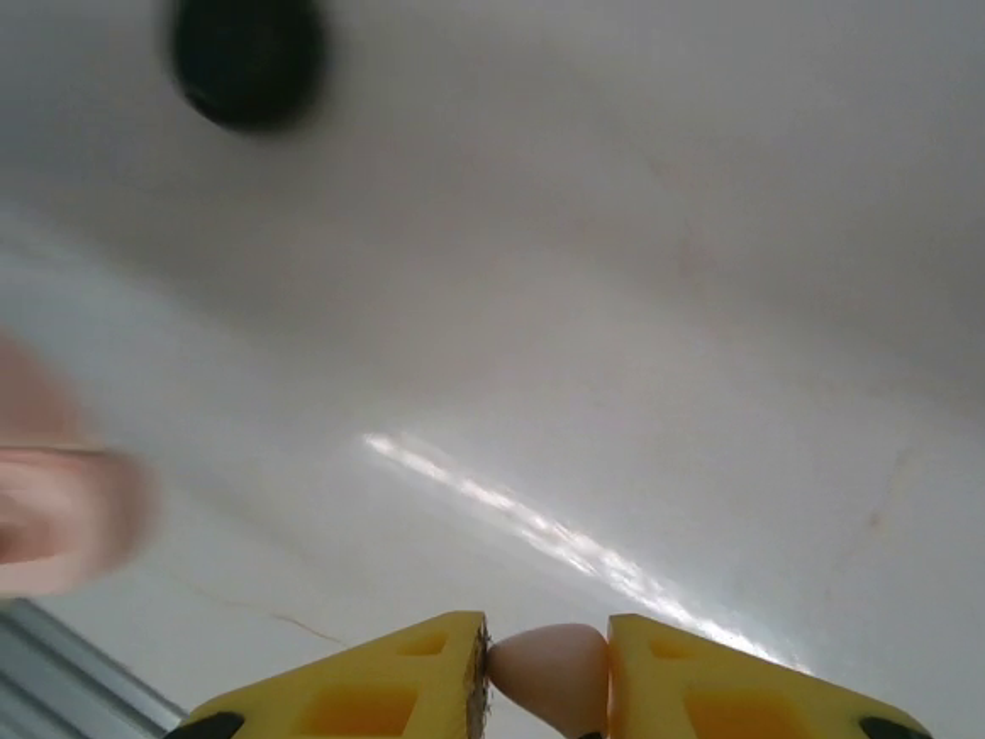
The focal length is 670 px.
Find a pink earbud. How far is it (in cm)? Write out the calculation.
Position in the image: (545, 663)
Endpoints: (497, 688), (607, 688)
Size in the image = 607 - 497 = 110 px
Actual size ≈ 1.4 cm
Distance = focal length × actual size / size in the image = 670 × 1.4 / 110 = 8.5 cm
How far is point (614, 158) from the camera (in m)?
0.177
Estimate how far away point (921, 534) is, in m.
0.168
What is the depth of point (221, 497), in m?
0.239
